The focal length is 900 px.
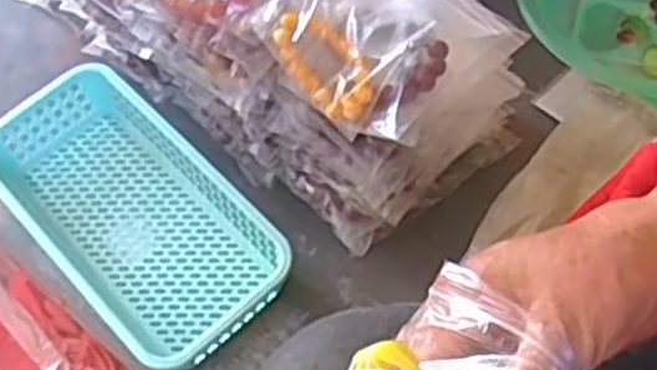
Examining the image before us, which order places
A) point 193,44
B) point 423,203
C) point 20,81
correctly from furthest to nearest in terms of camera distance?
point 20,81 → point 423,203 → point 193,44

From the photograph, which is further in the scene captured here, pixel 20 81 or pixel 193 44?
pixel 20 81

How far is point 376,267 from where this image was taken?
69.1 cm

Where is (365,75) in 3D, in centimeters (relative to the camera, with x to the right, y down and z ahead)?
(2.5, -7.4, 60.7)

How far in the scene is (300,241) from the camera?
0.718 metres

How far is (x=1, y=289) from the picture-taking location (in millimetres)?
938

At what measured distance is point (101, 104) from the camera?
77.7cm

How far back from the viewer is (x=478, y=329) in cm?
34.3

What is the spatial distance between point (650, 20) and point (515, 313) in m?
0.506

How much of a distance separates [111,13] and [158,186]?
14.5cm

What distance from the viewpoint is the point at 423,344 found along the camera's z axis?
359mm

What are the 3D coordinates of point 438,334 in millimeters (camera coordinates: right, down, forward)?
(43, 58, 355)

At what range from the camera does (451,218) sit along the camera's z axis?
696 millimetres

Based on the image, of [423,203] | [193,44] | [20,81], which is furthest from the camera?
[20,81]

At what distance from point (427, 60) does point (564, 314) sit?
32.5cm

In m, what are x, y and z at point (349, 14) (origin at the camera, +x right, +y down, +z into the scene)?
(0.014, -0.120, 0.635)

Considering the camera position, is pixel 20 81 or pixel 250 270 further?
pixel 20 81

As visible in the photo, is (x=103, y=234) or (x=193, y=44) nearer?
(x=193, y=44)

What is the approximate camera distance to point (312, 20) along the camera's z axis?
63.5 cm

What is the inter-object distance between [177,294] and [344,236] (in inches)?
5.37

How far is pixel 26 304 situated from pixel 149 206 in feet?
0.833

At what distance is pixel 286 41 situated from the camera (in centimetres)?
62.5

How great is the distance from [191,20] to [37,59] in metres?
0.253
